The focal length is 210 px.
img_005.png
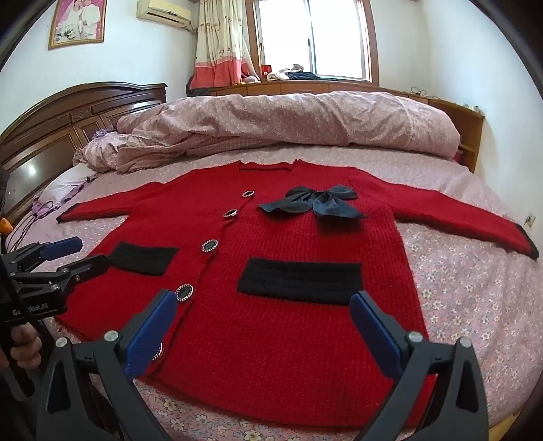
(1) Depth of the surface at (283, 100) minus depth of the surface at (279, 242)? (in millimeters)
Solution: about 285 millimetres
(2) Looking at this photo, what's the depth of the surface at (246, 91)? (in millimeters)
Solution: about 1966 millimetres
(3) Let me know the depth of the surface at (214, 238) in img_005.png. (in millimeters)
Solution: about 252 millimetres
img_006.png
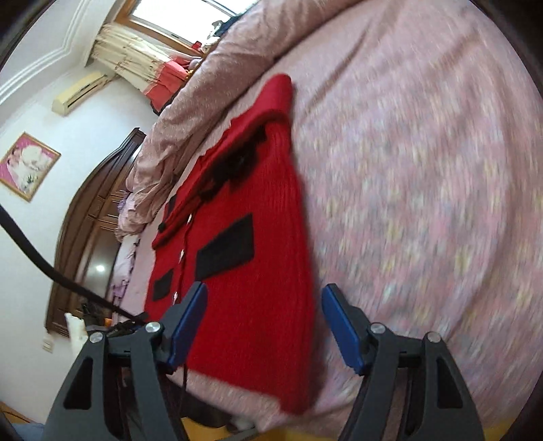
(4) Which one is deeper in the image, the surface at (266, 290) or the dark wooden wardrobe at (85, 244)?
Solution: the dark wooden wardrobe at (85, 244)
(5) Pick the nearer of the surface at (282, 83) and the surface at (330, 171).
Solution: the surface at (330, 171)
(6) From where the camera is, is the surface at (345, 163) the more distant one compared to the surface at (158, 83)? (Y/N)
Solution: N
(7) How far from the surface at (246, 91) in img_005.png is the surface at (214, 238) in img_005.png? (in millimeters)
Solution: about 2346 millimetres
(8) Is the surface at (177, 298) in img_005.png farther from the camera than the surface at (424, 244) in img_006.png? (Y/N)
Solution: Y
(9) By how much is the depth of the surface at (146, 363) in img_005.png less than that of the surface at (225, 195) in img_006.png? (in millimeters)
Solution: 197 millimetres
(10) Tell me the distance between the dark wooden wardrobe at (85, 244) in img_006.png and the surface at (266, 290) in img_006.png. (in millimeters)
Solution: about 1695 millimetres
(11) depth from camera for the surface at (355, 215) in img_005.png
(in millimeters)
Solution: about 233 millimetres
